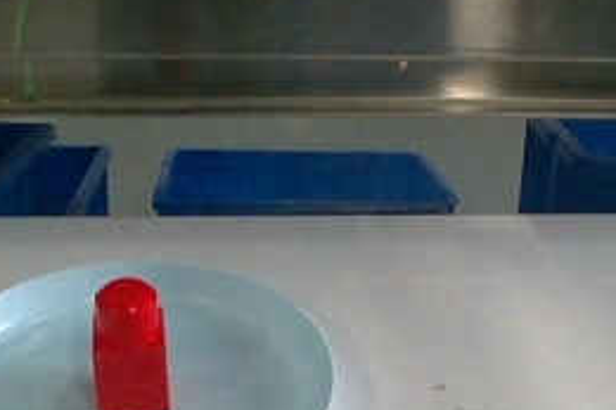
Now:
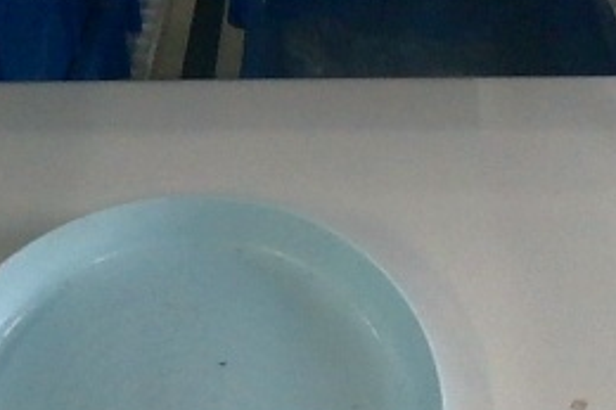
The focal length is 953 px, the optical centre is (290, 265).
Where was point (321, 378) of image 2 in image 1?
[241, 371]
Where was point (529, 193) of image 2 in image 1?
[399, 275]
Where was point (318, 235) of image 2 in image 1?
[239, 283]
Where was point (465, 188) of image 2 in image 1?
[351, 272]
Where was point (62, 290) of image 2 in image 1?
[40, 321]
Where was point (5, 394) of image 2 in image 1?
out of view
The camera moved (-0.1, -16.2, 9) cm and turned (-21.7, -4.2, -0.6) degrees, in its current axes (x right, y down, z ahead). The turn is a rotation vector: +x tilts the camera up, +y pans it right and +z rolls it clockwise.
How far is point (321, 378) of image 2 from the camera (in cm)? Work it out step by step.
Match in image 1: (241, 371)
Lens distortion: small
Corrected for the turn = (241, 371) rotated by (21.7, 4.2, 0.6) degrees = (312, 3)
Shift in y = 3 - 378 = -375 px
Pixels from centre = 3 - 265 = -262 px
Depth = (focal length * move down - pixels from centre * move ahead) / shift = (953 * (-16.2) - (-262) * 9) / (-375) = (-15438.6 - (-2358)) / (-375) = -13080.6 / (-375) = 34.9 cm
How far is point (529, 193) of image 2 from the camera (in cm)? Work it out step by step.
Match in image 1: (399, 275)
Lens distortion: small
Corrected for the turn = (399, 275) rotated by (21.7, 4.2, 0.6) degrees = (484, -103)
Shift in y = -103 - 193 = -296 px
Pixels from centre = -103 - 265 = -368 px
Depth = (focal length * move down - pixels from centre * move ahead) / shift = (953 * (-16.2) - (-368) * 9) / (-296) = (-15438.6 - (-3312)) / (-296) = -12126.6 / (-296) = 41.0 cm
